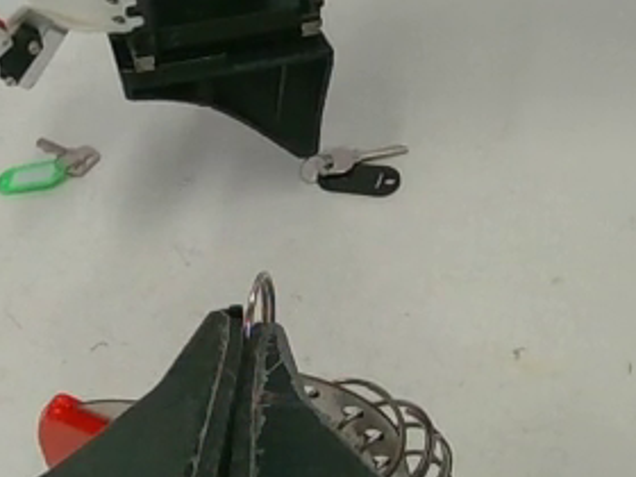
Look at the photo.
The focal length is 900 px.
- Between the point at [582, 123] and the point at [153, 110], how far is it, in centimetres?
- They're about 26.9cm apart.
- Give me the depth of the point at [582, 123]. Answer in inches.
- Depth: 20.3in.
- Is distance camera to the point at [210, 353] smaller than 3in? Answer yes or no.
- No.
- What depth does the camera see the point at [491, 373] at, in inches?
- Somewhere near 16.7in.
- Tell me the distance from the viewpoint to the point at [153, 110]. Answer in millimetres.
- 585mm, roughly.
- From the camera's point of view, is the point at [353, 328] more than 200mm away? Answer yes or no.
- Yes.
